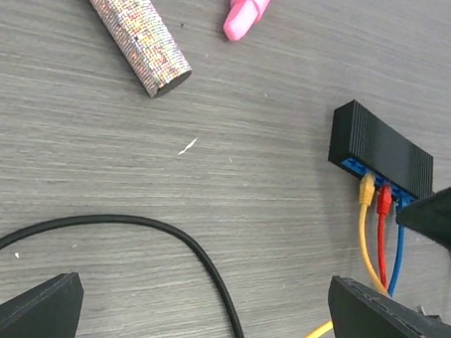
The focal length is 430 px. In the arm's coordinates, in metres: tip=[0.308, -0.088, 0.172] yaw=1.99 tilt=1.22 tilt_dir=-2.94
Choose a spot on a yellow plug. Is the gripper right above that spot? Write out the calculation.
Yellow plug: at (368, 181)
Where the gripper would land: (79, 319)
Gap right in the image ≈ 0.282 m
Gap up in the image ≈ 0.153 m
Image right, in the arm's axes = (cos(yaw), sin(yaw)) = (cos(1.99), sin(1.99)) = (-0.407, 0.913)
Image up, in the arm's axes = (-sin(yaw), cos(yaw)) = (-0.913, -0.407)
Move = gap right × image right + gap up × image up = 0.282 × (-0.407, 0.913) + 0.153 × (-0.913, -0.407) = (-0.254, 0.195) m
New position = tip + move = (0.308, -0.088) + (-0.254, 0.195) = (0.054, 0.107) m
Distance to move = √((-0.254)² + 0.195²) = 0.320 m
Lined up (within 0.02 m)? 0.320 ≥ 0.02, so no
